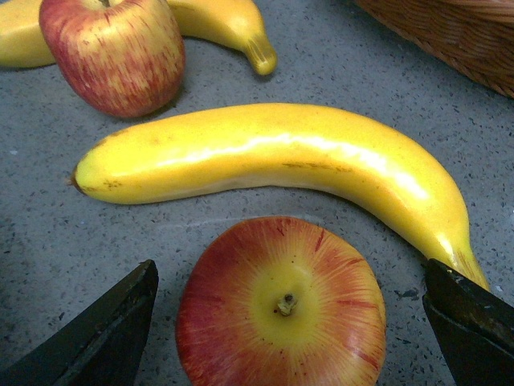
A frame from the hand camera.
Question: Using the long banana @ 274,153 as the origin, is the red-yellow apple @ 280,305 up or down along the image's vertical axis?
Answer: Down

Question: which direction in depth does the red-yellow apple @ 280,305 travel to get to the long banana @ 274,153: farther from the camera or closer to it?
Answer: Farther

